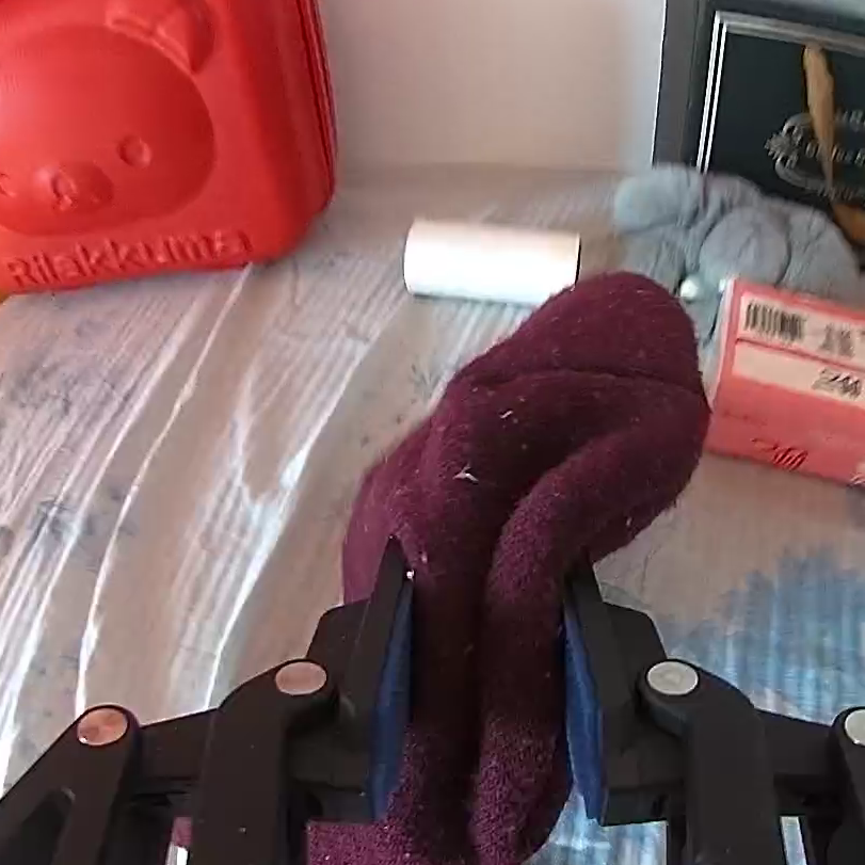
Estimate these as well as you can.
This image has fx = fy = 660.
Input: If the image centre were the origin and the x-axis pointed right, would the black gift box at (780, 81)'s x value be negative or positive?
Output: positive
Input: One statement says the small pink box at (821, 389) is right of the image centre; another says it is left. Which should be accepted, the second or the first?
Output: the first
